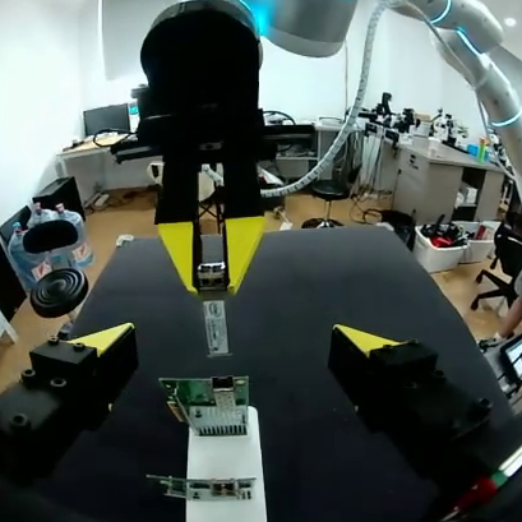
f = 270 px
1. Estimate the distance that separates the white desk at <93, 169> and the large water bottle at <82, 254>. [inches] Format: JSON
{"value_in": 64.8}
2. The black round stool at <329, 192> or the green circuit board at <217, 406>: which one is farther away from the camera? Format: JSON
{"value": "black round stool"}
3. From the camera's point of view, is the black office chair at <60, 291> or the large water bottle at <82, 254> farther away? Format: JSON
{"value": "large water bottle"}
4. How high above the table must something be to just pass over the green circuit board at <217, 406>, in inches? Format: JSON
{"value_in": 5.9}
